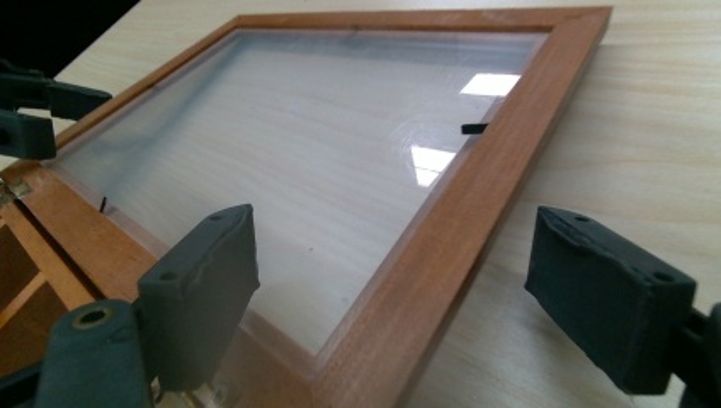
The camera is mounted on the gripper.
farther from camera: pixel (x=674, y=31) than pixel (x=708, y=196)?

yes

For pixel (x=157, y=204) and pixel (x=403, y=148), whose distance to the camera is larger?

pixel (x=157, y=204)

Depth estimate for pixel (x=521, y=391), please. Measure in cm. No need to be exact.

11 cm

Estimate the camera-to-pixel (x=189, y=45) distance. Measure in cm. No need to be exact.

34 cm

